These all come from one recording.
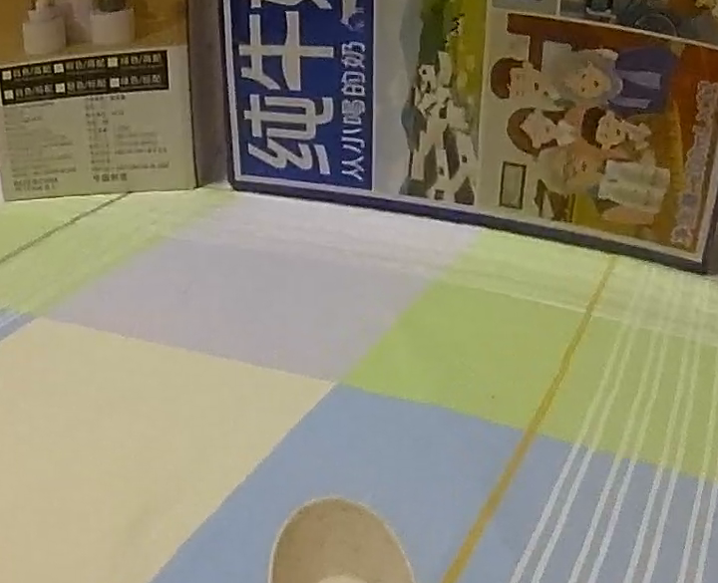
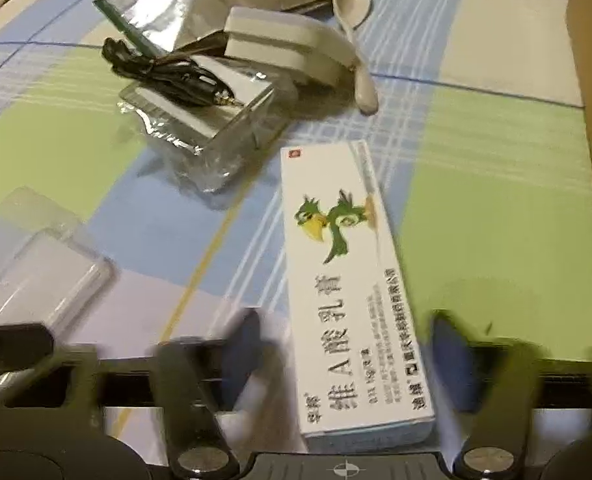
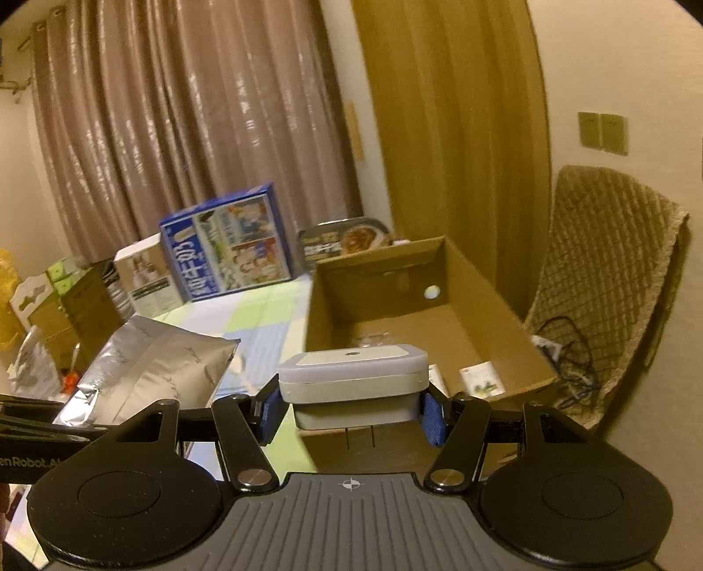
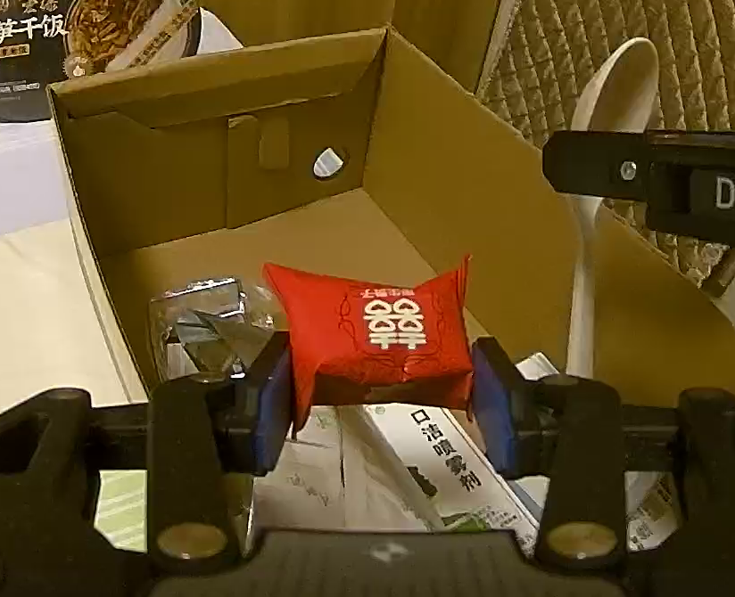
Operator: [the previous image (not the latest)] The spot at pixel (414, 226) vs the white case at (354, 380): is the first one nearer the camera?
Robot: no
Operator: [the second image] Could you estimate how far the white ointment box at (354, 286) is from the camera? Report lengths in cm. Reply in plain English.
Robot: 14.0 cm from the camera.
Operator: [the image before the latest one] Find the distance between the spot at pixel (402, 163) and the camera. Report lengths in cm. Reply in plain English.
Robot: It's 75.3 cm away.
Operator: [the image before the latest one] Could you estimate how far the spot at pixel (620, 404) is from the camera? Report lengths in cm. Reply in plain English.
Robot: It's 60.8 cm away.
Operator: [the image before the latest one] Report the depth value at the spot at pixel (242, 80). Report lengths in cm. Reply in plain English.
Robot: The depth is 125.6 cm.
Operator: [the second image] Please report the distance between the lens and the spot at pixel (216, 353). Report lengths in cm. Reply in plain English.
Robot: About 10.0 cm.
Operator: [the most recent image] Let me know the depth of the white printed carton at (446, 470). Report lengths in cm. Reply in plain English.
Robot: About 30.2 cm.
